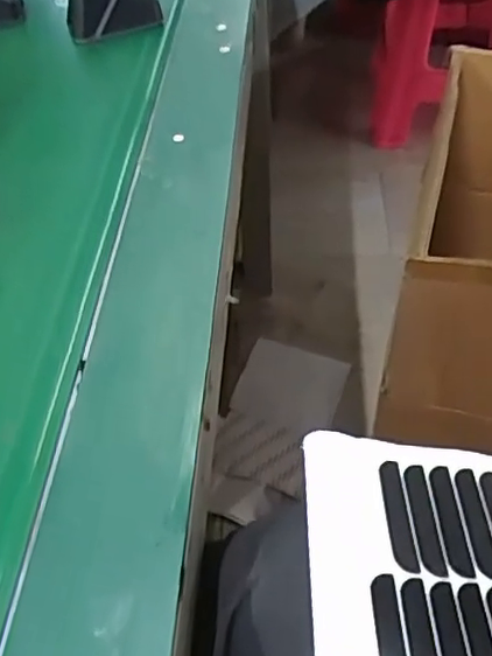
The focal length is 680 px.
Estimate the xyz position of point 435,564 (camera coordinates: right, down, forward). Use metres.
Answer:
(0.058, 0.072, 0.211)

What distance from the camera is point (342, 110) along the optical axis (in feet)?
5.98

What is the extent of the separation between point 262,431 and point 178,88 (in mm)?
790

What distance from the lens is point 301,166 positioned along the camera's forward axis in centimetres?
164.1

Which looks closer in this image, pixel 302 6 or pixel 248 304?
pixel 302 6

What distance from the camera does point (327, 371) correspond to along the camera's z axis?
117.3cm

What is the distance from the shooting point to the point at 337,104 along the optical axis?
1.81 meters

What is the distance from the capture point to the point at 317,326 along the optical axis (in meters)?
1.24

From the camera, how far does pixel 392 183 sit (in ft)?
5.00

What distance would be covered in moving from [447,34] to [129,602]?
1852mm

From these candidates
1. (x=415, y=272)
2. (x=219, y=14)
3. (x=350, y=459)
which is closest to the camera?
(x=350, y=459)

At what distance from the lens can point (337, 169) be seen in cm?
168.8

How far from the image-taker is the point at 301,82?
5.669 feet

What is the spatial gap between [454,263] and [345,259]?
0.95 m

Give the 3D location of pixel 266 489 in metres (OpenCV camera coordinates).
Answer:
(0.030, 0.241, 1.010)

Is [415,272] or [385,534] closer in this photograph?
[385,534]

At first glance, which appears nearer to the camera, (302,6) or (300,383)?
(302,6)

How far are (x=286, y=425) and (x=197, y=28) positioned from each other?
2.495 feet

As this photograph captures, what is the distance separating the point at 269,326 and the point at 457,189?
464mm

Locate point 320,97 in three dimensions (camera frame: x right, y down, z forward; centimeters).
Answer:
(19.0, -59.9, 178.4)

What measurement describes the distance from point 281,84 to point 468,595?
1.66 meters

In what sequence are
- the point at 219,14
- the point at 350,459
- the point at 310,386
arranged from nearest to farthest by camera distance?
the point at 350,459 → the point at 219,14 → the point at 310,386

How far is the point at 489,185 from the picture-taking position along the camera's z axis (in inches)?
32.21
